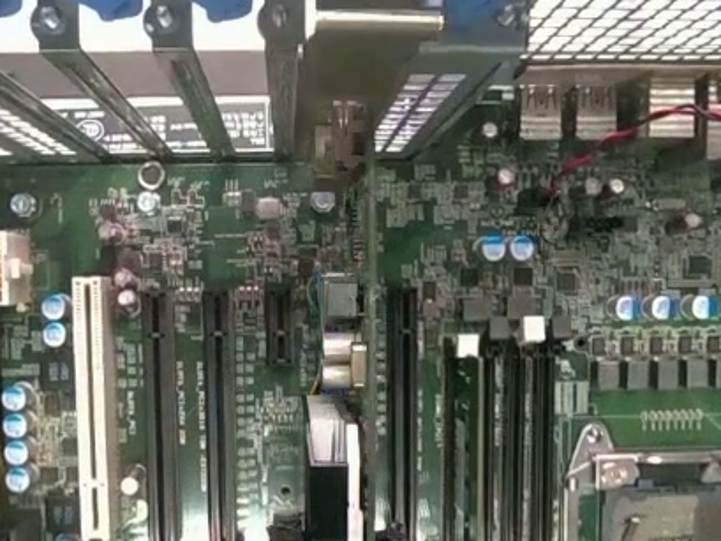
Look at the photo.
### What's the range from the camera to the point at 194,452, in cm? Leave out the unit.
22.8

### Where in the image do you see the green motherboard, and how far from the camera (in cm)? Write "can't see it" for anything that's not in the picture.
591,307, 24.3 cm

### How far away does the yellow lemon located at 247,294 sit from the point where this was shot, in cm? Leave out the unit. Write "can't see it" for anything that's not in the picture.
can't see it

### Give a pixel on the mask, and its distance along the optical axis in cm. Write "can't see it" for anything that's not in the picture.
can't see it

